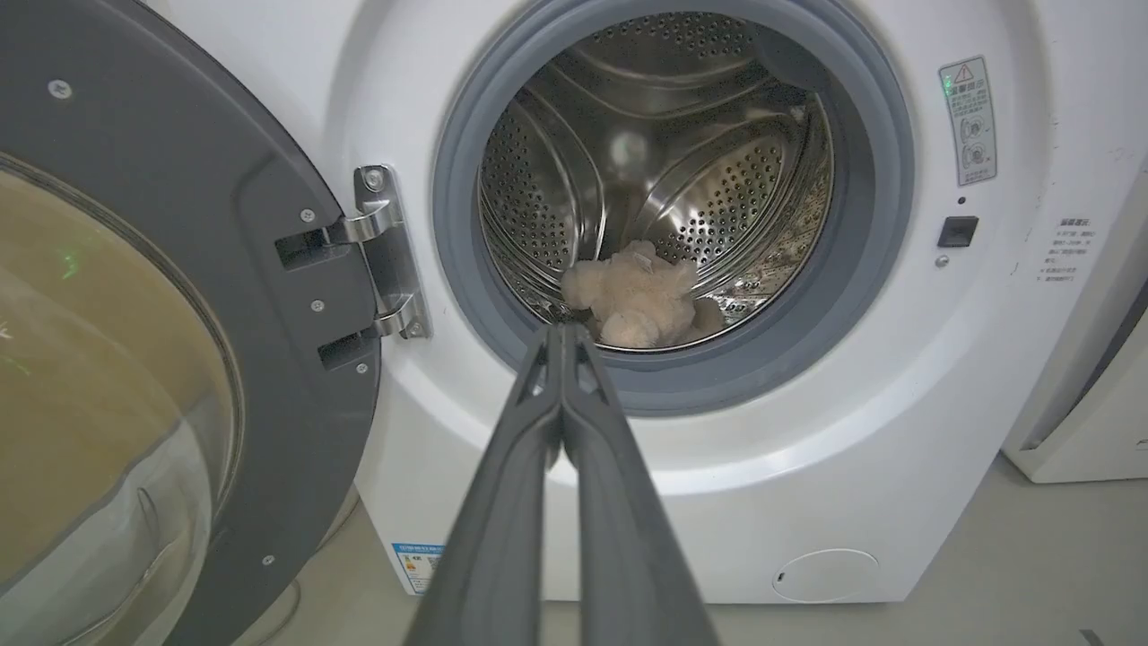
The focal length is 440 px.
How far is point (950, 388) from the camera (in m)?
0.347
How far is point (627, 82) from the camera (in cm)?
62.5
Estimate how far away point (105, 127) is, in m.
0.193
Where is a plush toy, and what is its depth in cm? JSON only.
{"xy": [639, 294], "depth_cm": 54.0}
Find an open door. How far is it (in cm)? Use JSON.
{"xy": [180, 315], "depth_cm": 22.7}
